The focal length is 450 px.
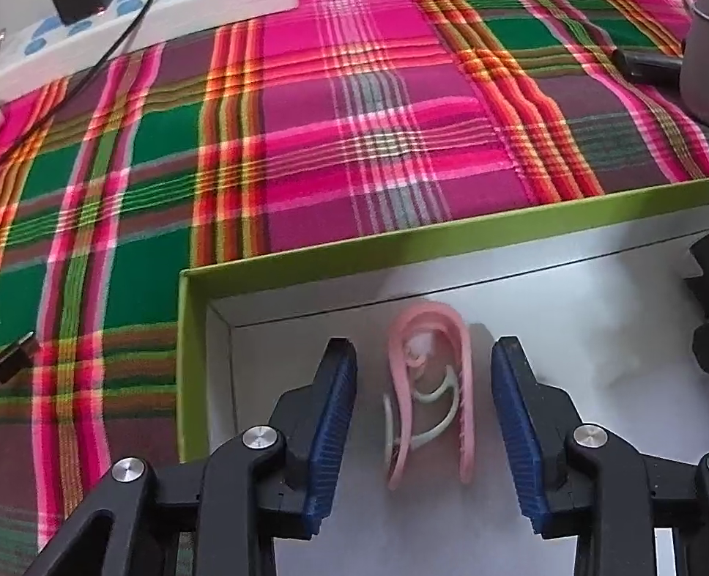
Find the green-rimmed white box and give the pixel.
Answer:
(437,242)

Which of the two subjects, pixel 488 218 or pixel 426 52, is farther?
pixel 426 52

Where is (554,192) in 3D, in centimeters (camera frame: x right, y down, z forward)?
(7.6, -3.6, 15.6)

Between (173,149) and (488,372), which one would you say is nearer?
(488,372)

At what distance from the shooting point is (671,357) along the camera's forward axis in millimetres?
120

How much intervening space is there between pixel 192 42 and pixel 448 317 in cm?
22.8

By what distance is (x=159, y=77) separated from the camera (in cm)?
21.7

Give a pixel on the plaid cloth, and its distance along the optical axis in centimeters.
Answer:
(350, 119), 18.4 centimeters

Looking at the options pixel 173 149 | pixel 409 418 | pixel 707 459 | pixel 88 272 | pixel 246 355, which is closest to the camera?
pixel 707 459

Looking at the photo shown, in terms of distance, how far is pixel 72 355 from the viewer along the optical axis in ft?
0.471

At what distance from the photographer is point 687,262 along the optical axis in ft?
0.438

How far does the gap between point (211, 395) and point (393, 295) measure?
6.1cm

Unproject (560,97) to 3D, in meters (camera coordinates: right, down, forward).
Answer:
(0.094, -0.087, 0.179)

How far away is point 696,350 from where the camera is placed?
0.111 metres

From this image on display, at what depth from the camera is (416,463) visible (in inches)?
4.64

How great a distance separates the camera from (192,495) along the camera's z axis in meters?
0.075

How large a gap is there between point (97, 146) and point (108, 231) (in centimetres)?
6.3

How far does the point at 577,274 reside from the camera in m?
0.137

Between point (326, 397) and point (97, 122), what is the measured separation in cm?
20.7
